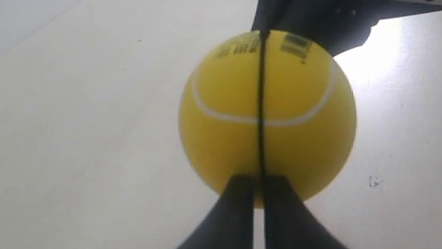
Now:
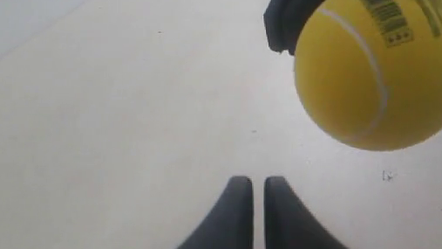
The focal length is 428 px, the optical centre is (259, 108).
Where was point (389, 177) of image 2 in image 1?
[375, 183]
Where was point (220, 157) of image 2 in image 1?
hidden
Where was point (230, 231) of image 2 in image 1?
on the gripper
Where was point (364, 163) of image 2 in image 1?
[350, 169]
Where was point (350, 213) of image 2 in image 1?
[336, 222]
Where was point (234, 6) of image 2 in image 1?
[216, 12]
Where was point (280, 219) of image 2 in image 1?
on the gripper
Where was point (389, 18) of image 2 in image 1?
moved
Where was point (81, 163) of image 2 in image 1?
[57, 181]
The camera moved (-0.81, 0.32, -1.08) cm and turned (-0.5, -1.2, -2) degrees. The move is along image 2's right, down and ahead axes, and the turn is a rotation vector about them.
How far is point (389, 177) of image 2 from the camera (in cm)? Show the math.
In image 1: (375, 183)
Lens distortion: small
With the camera's turn undone = (375, 183) rotated by (0.5, 1.2, 2) degrees = (382, 184)
Parallax in x = 382 - 389 = -7 px, too small to triangulate
Depth by eye ~ 33.9 cm
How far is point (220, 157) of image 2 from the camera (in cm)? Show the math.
In image 1: hidden, so can't triangulate
Depth by eye ~ 36.7 cm
